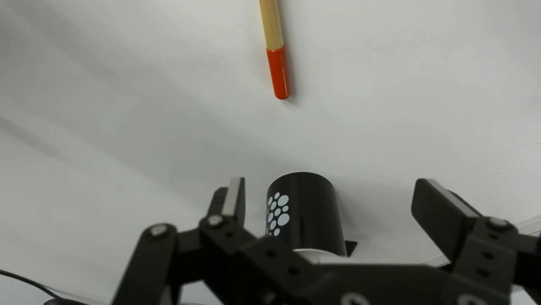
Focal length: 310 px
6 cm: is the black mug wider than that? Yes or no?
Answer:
Yes
